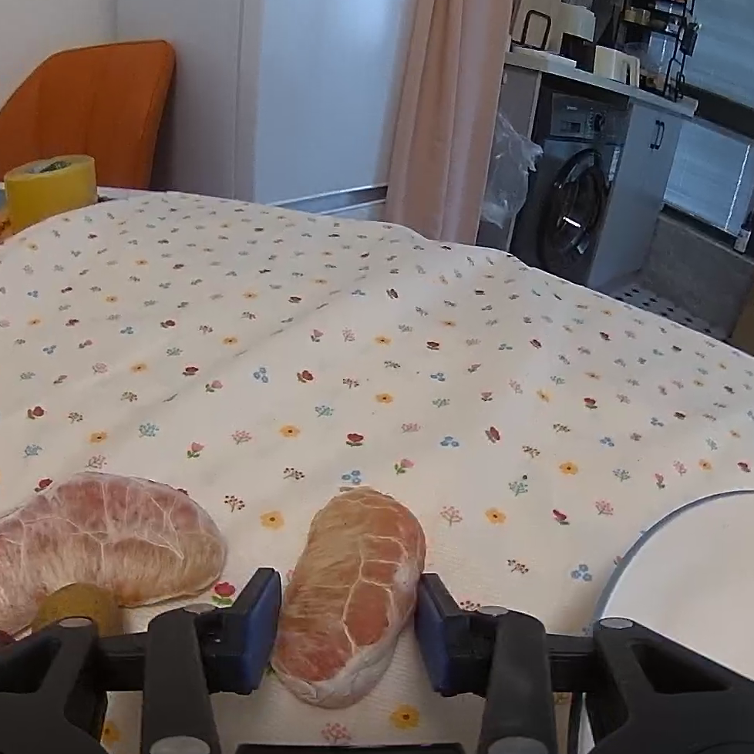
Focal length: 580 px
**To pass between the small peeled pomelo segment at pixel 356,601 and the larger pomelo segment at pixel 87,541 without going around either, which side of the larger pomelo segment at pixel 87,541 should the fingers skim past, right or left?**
right

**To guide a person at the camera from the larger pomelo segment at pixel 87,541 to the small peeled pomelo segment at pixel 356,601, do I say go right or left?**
right

